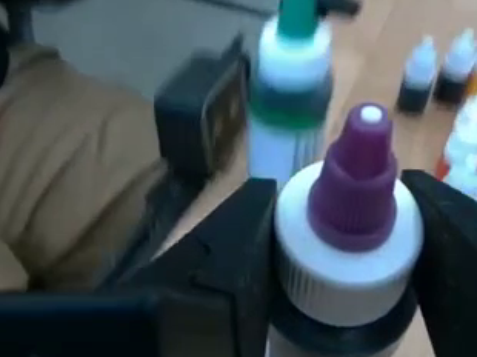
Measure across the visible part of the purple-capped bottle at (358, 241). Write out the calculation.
Physical span ≈ 2.5 cm
Opposite edges: (278, 238), (421, 245)
Apparent span = √((421 - 278)² + (245 - 238)²) = 143 px
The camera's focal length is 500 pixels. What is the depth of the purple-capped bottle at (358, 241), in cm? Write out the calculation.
Distance = focal length × physical span / apparent span = 500 × 2.5 / 143 = 8.7 cm
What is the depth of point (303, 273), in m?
0.083
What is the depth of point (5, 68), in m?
0.549
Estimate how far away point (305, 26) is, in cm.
18.6
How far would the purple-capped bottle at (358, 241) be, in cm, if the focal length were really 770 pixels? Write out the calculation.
Distance = focal length × physical span / apparent span = 770 × 2.5 / 143 = 13.5 cm
